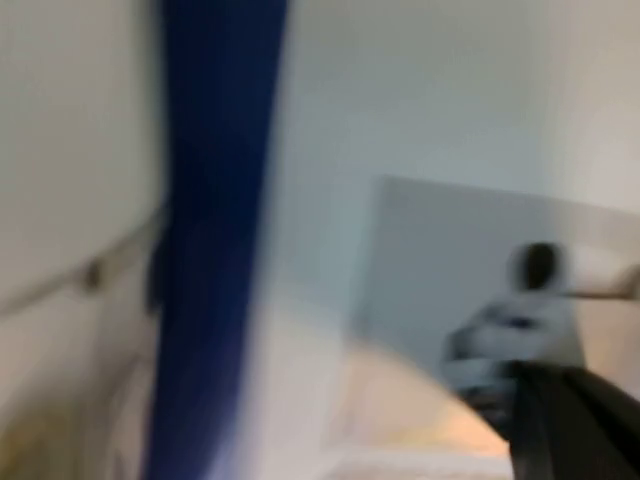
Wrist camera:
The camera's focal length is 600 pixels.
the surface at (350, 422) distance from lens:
15cm
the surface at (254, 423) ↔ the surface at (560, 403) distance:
9cm
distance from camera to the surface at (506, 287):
13cm
